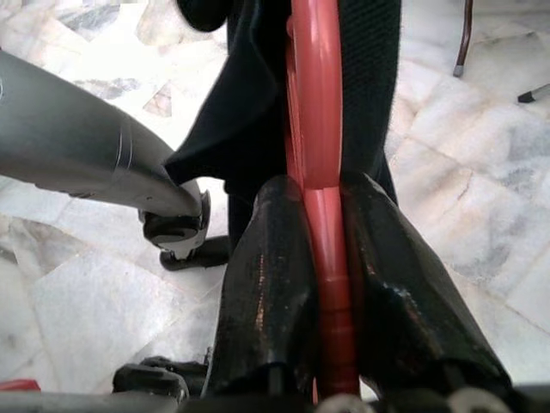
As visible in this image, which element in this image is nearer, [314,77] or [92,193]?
[314,77]

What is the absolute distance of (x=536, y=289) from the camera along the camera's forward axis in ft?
2.469

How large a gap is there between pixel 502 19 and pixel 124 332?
139.7 cm

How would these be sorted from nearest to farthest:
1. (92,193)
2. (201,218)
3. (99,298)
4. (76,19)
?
(92,193), (201,218), (99,298), (76,19)

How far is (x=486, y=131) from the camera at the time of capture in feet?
3.036

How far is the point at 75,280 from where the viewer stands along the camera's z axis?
0.801 meters

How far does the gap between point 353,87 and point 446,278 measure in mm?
52

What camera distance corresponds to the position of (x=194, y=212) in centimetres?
48.2

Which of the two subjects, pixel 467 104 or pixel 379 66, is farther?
pixel 467 104

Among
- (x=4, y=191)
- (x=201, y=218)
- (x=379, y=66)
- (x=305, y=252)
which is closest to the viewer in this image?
(x=305, y=252)

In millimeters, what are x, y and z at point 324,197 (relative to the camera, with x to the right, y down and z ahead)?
(10, -1, 72)

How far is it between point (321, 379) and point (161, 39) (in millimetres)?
1302

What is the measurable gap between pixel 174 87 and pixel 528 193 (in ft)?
3.334

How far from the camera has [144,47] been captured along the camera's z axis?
1.148 meters

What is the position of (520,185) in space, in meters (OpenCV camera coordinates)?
(0.613, -0.044, 0.860)

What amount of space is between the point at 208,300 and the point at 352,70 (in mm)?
738

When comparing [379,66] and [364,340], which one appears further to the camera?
[379,66]

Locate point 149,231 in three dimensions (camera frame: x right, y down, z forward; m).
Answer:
(-0.173, 0.039, 0.475)

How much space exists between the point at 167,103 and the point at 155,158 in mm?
753

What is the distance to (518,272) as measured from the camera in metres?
0.769

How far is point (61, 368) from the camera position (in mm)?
731

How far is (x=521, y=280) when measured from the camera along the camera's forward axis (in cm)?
76.2

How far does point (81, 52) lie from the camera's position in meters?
1.163
